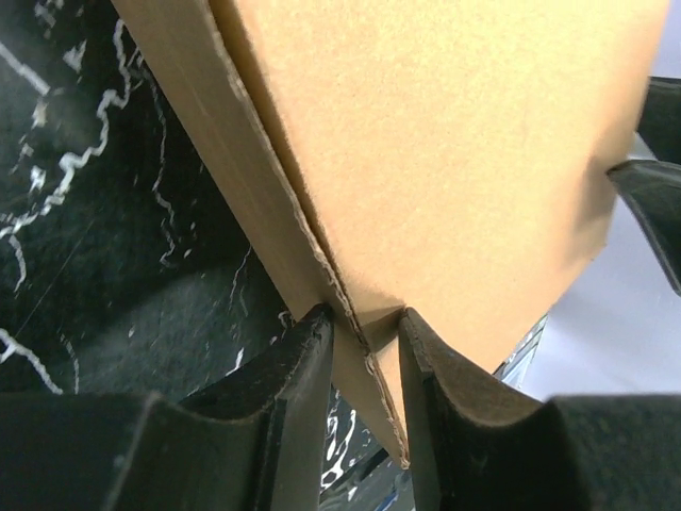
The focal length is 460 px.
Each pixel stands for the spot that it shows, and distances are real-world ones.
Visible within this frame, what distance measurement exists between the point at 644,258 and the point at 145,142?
2.256 ft

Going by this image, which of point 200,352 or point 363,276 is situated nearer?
point 363,276

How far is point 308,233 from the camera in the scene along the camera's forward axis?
10.9 centimetres

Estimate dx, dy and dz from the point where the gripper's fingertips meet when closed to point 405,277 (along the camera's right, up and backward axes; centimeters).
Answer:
(1.2, 1.3, 1.1)

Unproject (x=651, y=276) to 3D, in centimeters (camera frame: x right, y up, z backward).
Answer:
(43.9, -2.9, -61.5)

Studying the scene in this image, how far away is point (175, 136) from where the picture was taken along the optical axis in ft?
0.441

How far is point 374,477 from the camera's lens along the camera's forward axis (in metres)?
0.375

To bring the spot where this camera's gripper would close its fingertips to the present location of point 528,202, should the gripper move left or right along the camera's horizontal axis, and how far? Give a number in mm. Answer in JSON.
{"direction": "right", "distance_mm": 65}

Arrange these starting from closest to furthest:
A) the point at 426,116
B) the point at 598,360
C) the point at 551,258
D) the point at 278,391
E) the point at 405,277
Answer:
the point at 278,391
the point at 426,116
the point at 405,277
the point at 551,258
the point at 598,360

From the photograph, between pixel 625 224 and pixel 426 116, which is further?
pixel 625 224

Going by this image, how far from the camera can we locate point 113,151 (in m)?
0.123

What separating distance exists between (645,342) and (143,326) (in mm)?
713

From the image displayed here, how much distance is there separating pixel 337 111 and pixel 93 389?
11.2 cm

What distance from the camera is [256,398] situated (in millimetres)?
76

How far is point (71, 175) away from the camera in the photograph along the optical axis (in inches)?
4.61

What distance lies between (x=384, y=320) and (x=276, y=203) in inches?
2.06

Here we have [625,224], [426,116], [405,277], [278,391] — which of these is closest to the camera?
[278,391]

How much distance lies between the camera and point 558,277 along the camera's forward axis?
0.232 metres

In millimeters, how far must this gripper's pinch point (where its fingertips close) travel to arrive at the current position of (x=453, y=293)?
36

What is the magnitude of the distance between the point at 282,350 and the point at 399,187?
0.050m

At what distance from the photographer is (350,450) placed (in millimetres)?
311

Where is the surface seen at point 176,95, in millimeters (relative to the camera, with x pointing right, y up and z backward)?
(-38, 38, -111)

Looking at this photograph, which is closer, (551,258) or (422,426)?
(422,426)

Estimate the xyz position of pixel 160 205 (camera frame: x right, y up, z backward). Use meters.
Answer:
(-0.053, 0.014, -0.139)

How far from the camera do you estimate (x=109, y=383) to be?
0.146 metres

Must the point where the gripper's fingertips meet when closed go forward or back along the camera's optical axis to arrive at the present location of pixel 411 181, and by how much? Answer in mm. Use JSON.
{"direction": "back", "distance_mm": 29}

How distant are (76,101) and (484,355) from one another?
17.8cm
